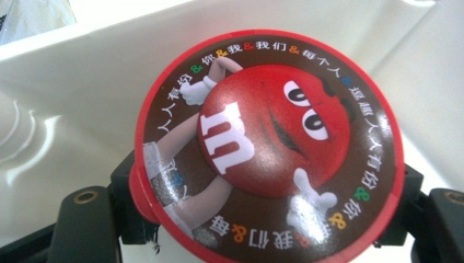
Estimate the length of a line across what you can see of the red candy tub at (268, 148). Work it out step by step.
Real size ≈ 5.7 cm
Edges: (136, 145), (401, 145)
Size in pixels = 401 − 136 = 265 px
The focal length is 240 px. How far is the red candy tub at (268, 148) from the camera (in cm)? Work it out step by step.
Distance from the camera = focal length × real size ÷ size in pixels = 240 × 5.7 ÷ 265 = 5.2 cm
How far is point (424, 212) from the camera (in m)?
0.062
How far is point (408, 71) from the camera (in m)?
0.128
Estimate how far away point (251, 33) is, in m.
0.064
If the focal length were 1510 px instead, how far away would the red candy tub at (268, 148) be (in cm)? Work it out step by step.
Distance from the camera = focal length × real size ÷ size in pixels = 1510 × 5.7 ÷ 265 = 32.5 cm
